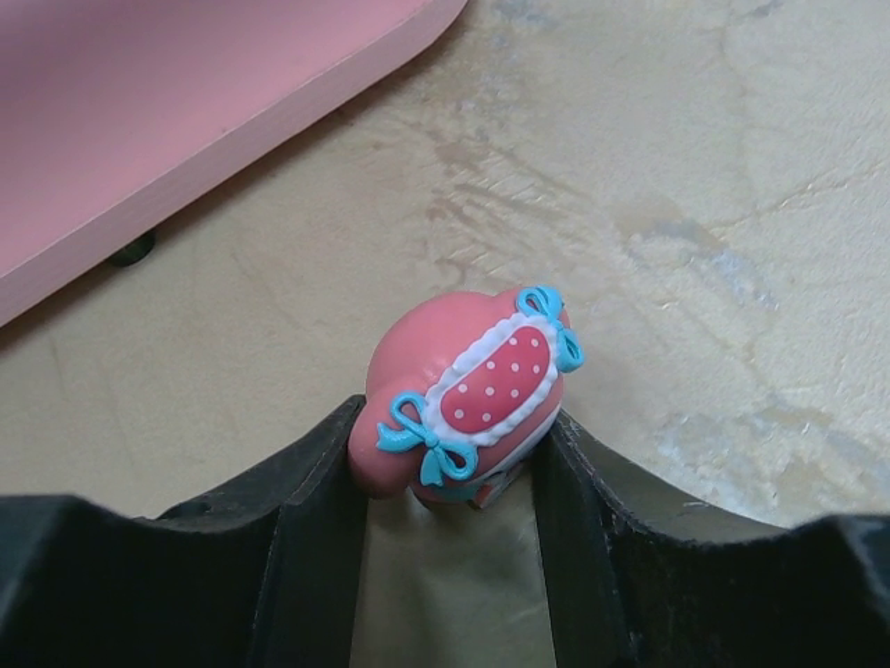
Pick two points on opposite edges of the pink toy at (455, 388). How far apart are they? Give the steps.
True span ~ 4.0 cm
Opposite edges: (376, 350), (544, 432)
Span in the image = sqrt((544 - 376)**2 + (432 - 350)**2) = 187 px
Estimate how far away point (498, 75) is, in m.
0.224
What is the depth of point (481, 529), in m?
0.142
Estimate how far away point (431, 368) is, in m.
0.108
